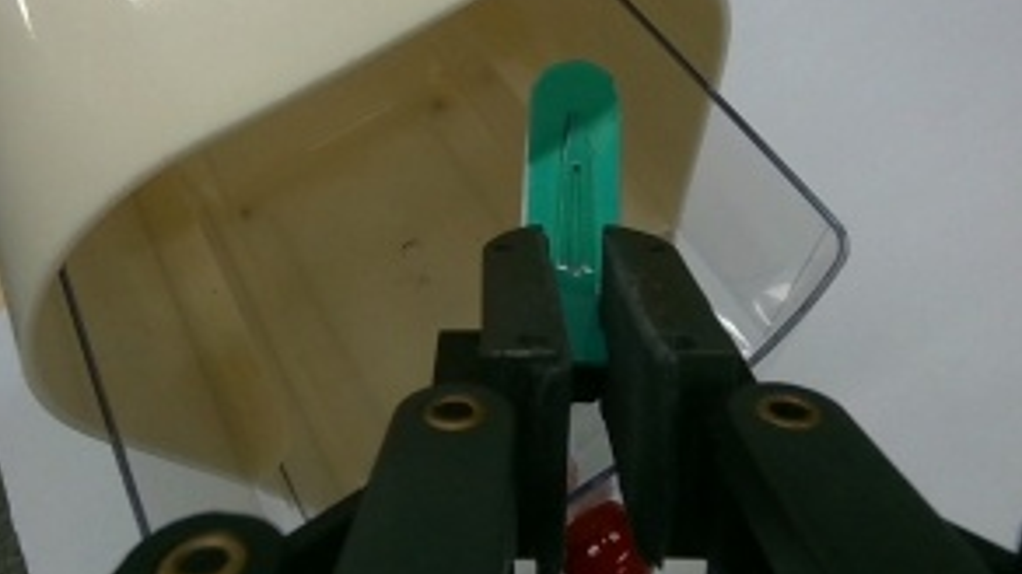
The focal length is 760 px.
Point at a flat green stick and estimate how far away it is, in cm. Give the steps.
Position in the image: (575, 176)
Endpoints: (526, 213), (621, 213)
Apparent size = 621 - 526 = 95 px
Physical size ≈ 1.6 cm
Distance = focal length · physical size / apparent size = 760 · 1.6 / 95 = 12.8 cm
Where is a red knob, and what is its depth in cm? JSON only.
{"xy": [603, 554], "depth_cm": 10.5}
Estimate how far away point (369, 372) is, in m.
0.283
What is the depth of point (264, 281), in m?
0.303
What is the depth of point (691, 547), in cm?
7.9
